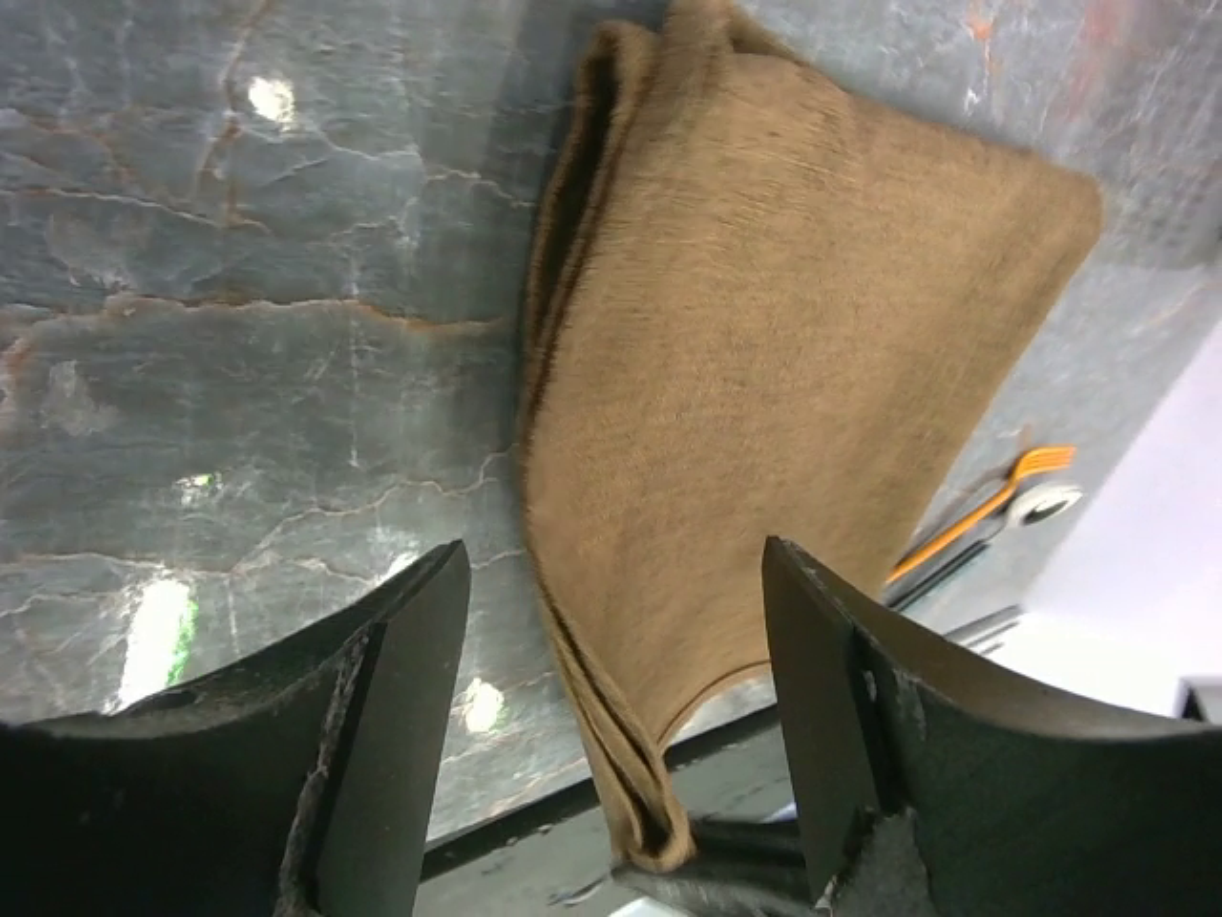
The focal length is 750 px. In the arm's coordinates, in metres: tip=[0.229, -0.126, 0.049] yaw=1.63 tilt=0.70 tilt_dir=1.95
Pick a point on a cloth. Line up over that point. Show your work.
Cloth: at (791, 285)
Going straight down, the gripper lands at: (525, 475)
Error right in the picture ≈ 0.084 m
Error up in the picture ≈ 0.021 m
Picture right, in the arm's axes = (cos(yaw), sin(yaw)) = (cos(1.63), sin(1.63)) = (-0.059, 0.998)
Picture up, in the arm's axes = (-sin(yaw), cos(yaw)) = (-0.998, -0.059)
Move = error right × picture right + error up × picture up = 0.084 × (-0.059, 0.998) + 0.021 × (-0.998, -0.059) = (-0.026, 0.083) m
Goal = tip + move = (0.229, -0.126) + (-0.026, 0.083) = (0.203, -0.043) m
Distance to move = √((-0.026)² + 0.083²) = 0.087 m
Lined up to begin with (within 0.02 m)? 0.087 ≥ 0.02, so no
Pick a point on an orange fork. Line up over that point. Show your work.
Orange fork: at (1041, 459)
Going straight down, the gripper lands at: (525, 475)
Error right in the picture ≈ 0.388 m
Error up in the picture ≈ -0.198 m (measured in the arm's xy plane; from this camera angle, the point appears above the landing spot)
Picture right, in the arm's axes = (cos(yaw), sin(yaw)) = (cos(1.63), sin(1.63)) = (-0.059, 0.998)
Picture up, in the arm's axes = (-sin(yaw), cos(yaw)) = (-0.998, -0.059)
Move = error right × picture right + error up × picture up = 0.388 × (-0.059, 0.998) + (-0.198) × (-0.998, -0.059) = (0.175, 0.399) m
Goal = tip + move = (0.229, -0.126) + (0.175, 0.399) = (0.404, 0.273) m
Distance to move = √(0.175² + 0.399²) = 0.436 m
Lined up to begin with (within 0.02 m)? 0.436 ≥ 0.02, so no
